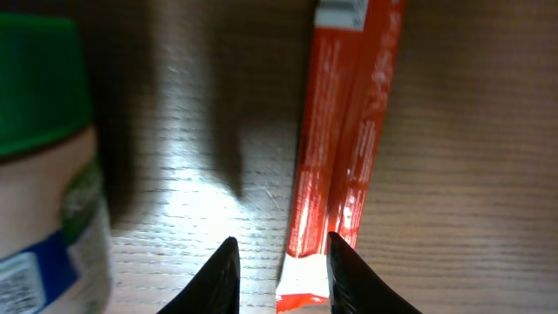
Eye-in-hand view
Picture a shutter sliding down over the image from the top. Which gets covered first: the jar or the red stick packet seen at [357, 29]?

the red stick packet

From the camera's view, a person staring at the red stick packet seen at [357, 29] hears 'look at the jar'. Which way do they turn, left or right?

left

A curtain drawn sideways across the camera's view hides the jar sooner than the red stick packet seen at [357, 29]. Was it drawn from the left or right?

left

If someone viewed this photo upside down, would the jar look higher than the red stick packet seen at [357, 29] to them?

yes

